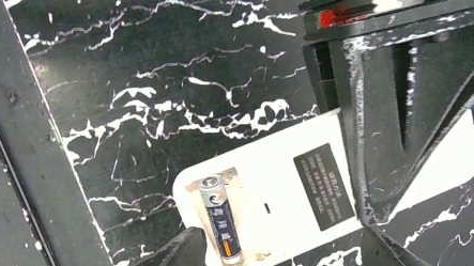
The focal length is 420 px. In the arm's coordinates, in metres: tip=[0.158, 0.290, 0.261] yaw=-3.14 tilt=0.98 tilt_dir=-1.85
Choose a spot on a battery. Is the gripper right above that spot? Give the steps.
Battery: pixel (213, 192)
Where the gripper would land: (256, 232)
Gap right in the image ≈ -0.020 m
Gap up in the image ≈ 0.017 m
Image right, in the arm's axes = (cos(yaw), sin(yaw)) = (cos(-3.14), sin(-3.14)) = (-1.000, -0.002)
Image up, in the arm's axes = (-sin(yaw), cos(yaw)) = (0.002, -1.000)
Move = gap right × image right + gap up × image up = -0.020 × (-1.000, -0.002) + 0.017 × (0.002, -1.000) = (0.020, -0.017) m
Target = tip + move = (0.158, 0.290) + (0.020, -0.017) = (0.178, 0.273) m
Distance to move = √(0.020² + (-0.017)²) = 0.026 m
Lined up (within 0.02 m)? 0.026 ≥ 0.02, so no
